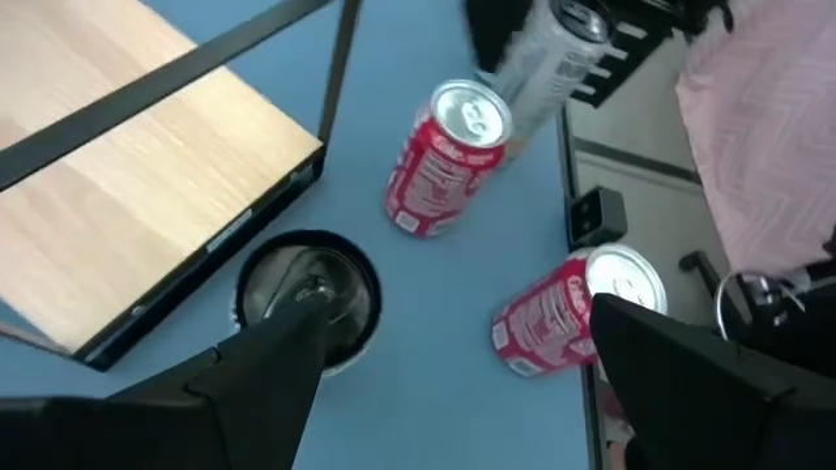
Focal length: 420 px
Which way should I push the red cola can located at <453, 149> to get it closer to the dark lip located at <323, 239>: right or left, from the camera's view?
Left.
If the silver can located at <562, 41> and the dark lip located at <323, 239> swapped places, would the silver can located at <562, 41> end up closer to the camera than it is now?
Yes.
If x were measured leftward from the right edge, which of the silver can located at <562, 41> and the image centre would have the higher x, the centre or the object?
The centre.
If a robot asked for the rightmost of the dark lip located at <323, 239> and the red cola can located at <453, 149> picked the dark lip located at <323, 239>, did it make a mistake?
Yes.
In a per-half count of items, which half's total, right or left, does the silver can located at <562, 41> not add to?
Left.
